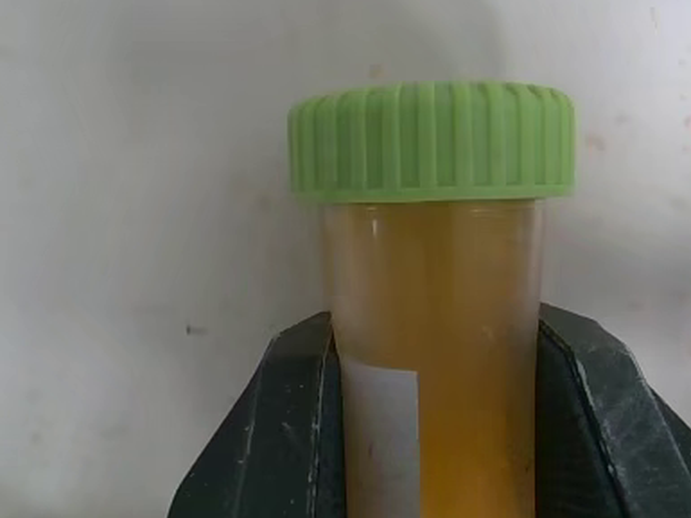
I need to know: is the green cap @ (433, 146) over 4cm from the camera? Answer in JSON.
=> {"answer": true}
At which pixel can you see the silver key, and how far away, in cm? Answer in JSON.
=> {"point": null, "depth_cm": null}
Estimate how far from the lens the spot at (404, 226) is. In cm, please. Answer in JSON.
=> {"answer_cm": 7.4}
